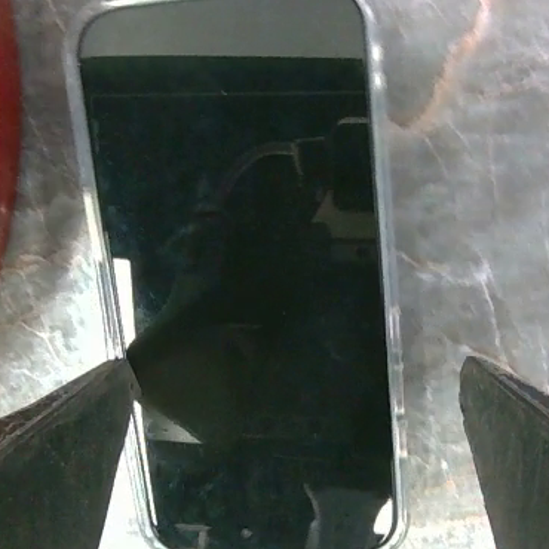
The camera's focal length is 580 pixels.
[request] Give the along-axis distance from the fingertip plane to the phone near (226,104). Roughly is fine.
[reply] 5 cm
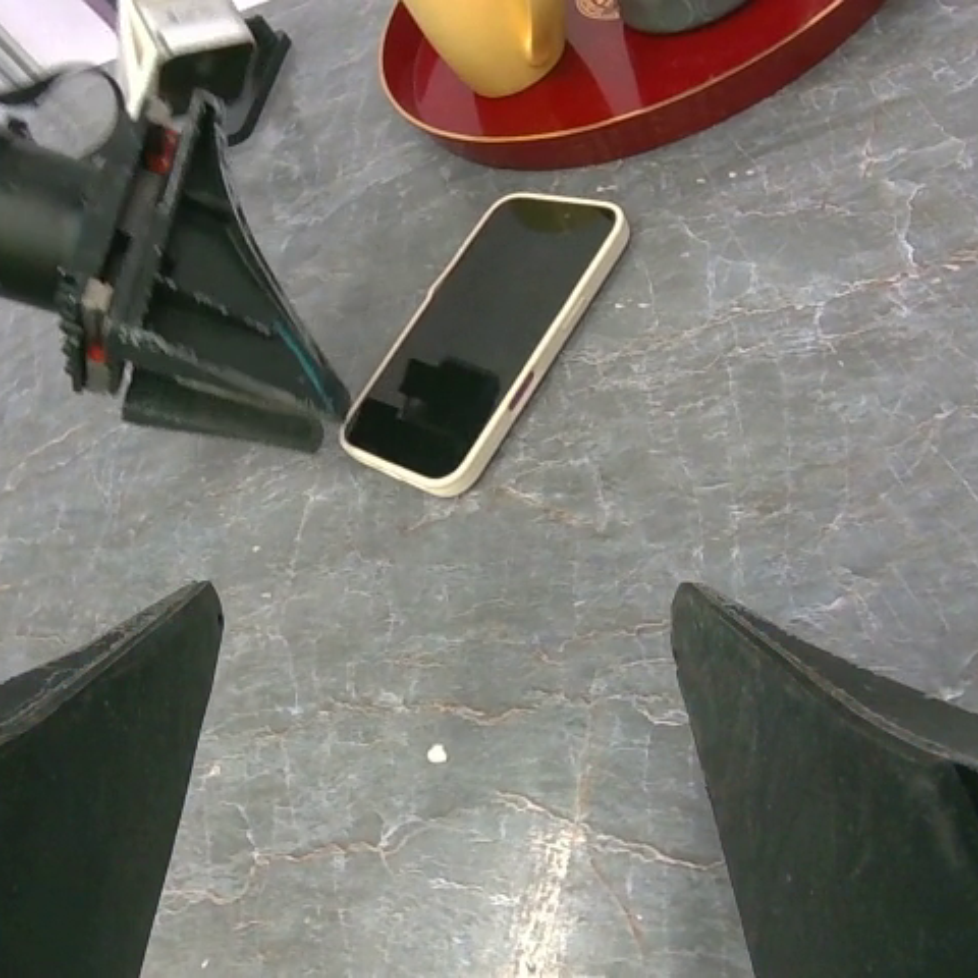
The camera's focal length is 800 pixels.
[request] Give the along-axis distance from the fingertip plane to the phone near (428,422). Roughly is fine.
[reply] 16 cm
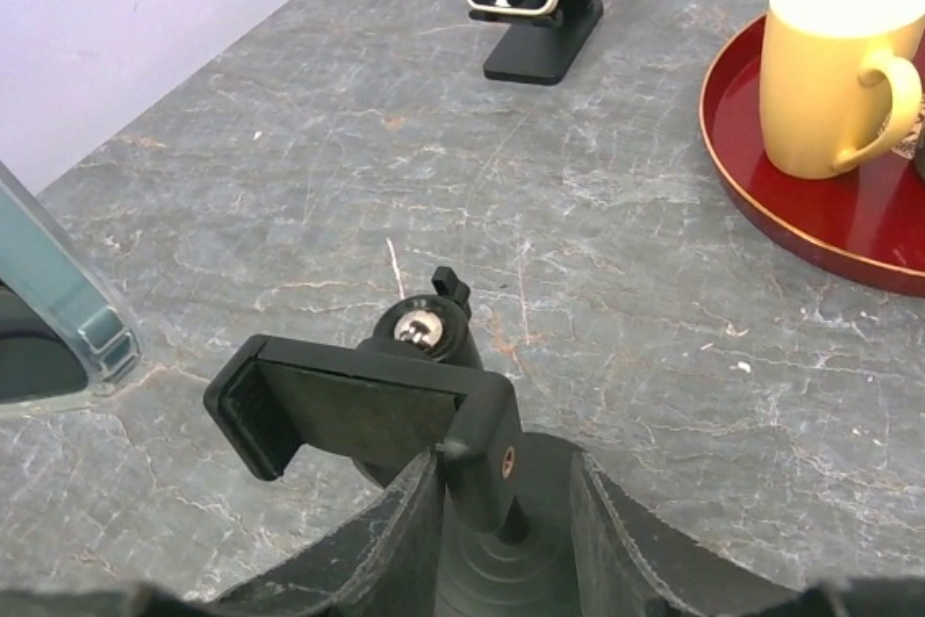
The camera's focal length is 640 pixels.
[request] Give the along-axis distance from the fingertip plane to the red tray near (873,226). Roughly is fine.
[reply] 23 cm
